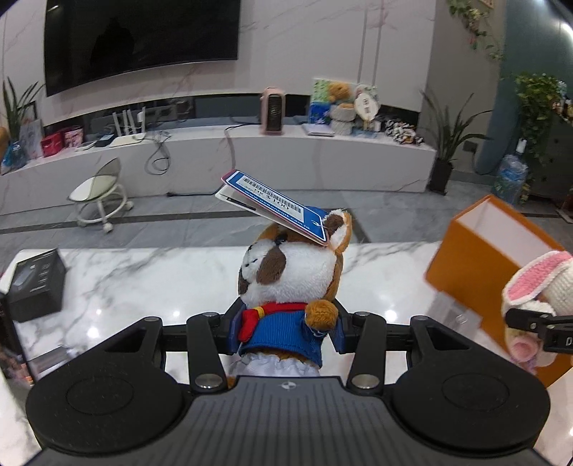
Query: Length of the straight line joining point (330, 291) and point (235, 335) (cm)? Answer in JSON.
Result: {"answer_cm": 4.9}
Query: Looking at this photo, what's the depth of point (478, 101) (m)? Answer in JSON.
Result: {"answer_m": 1.484}
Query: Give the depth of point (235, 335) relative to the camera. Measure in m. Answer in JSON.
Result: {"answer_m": 0.103}
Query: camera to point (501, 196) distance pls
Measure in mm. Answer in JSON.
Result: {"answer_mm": 1708}
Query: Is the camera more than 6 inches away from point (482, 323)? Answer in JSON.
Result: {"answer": true}
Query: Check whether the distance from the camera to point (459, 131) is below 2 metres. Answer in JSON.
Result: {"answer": true}
